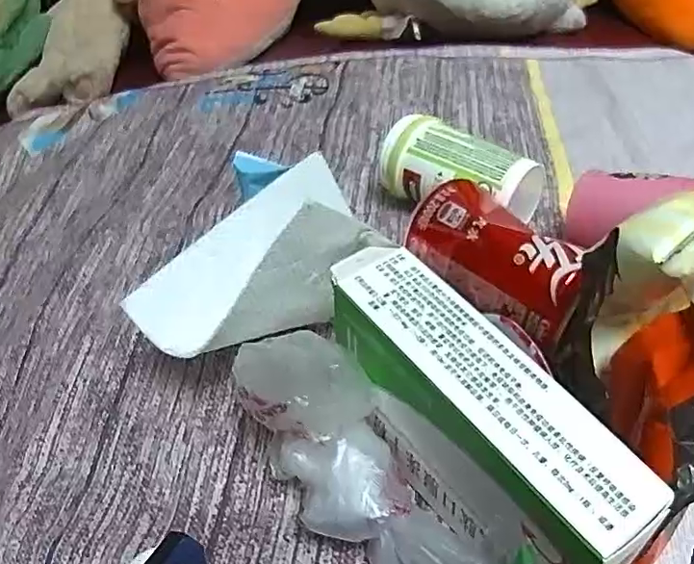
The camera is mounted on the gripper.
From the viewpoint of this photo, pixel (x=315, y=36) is 79.4 centimeters away.
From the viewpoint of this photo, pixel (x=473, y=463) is 17.4 centimeters away.
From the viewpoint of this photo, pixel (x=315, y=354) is 20.9 centimeters away.
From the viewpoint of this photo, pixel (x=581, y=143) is 39.5 centimeters away.
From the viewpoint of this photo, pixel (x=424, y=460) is 20.0 centimeters away.
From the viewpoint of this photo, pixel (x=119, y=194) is 44.6 centimeters away.
